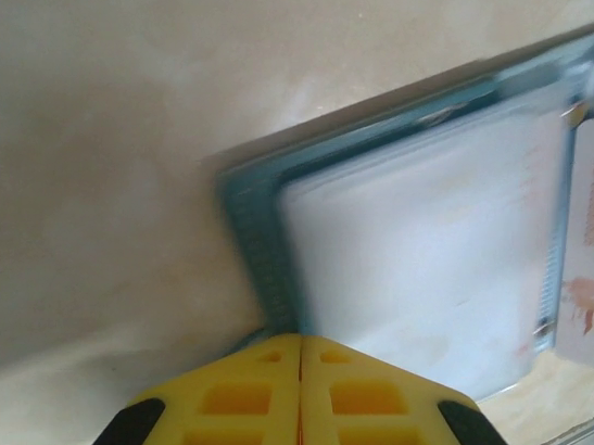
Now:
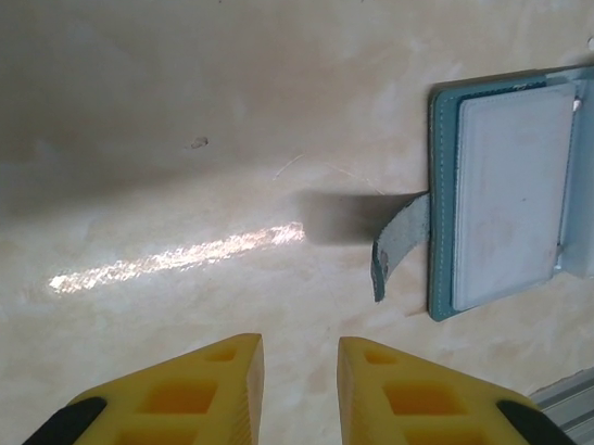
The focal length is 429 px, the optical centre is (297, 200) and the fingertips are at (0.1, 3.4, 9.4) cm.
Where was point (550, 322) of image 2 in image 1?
[551, 387]
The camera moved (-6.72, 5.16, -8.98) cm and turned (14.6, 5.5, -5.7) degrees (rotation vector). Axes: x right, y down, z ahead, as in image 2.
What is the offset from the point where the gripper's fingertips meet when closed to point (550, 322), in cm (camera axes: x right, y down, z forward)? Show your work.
In image 1: (551, 387)
Lens distortion: small
Without the rotation = (551, 387) rotated by (-14.6, -5.5, 5.7) degrees = (508, 549)
Parallax in y = 549 - 322 = 227 px
Pixels from centre = 549 - 200 = 349 px
Depth = (focal length * move down - pixels from centre * move ahead) / parallax = (429 * 5.16 - 349 * (-8.98)) / 227 = (2213.64 - (-3134.02)) / 227 = 5347.66 / 227 = 23.6 cm
Right of the camera ≈ 14.1 cm
Down from the camera ≈ 6.8 cm
From the fingertips = (right, down, depth) - fingertips = (14.1, 6.8, 23.6) - (0.1, 3.4, 9.4) = (14.0, 3.4, 14.2) cm
Would closing now pinch that exact spot? no
